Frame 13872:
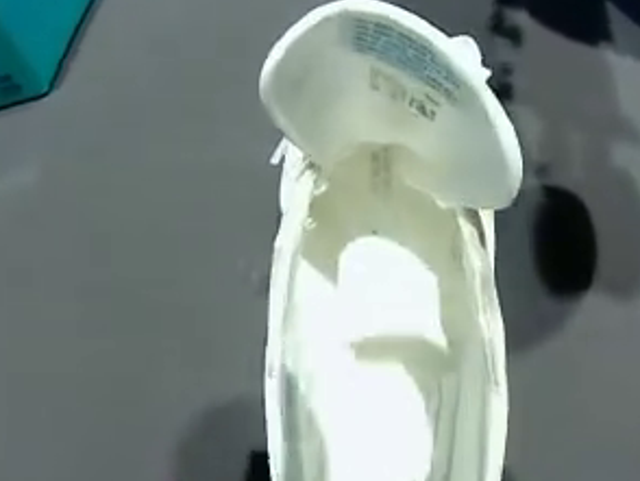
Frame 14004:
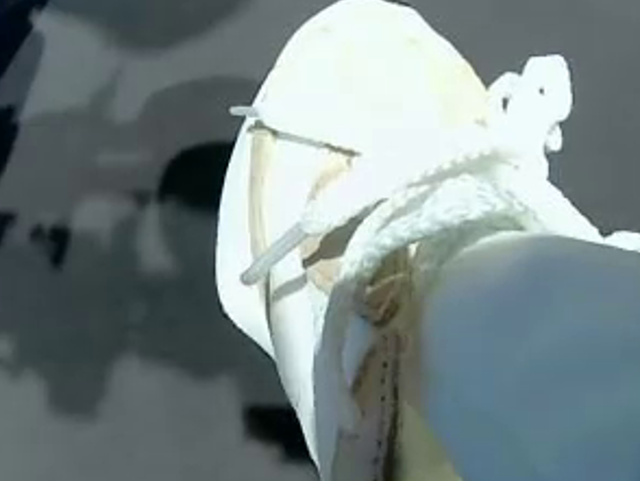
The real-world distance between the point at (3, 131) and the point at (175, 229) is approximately 0.210 meters.
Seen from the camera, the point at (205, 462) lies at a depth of 0.204 meters.
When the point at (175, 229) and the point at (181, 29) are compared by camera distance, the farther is the point at (181, 29).
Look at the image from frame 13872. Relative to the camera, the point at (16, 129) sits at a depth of 0.301 meters.
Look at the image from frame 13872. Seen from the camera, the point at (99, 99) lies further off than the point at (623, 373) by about 0.086 meters.
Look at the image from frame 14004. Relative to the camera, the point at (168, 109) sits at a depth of 0.265 meters.
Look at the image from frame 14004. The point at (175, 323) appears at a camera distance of 0.226 meters.
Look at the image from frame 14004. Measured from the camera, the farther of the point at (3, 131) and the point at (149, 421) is the point at (3, 131).
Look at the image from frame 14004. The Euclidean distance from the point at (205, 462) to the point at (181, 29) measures 0.269 meters.
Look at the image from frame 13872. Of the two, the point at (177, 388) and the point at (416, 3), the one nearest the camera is the point at (177, 388).
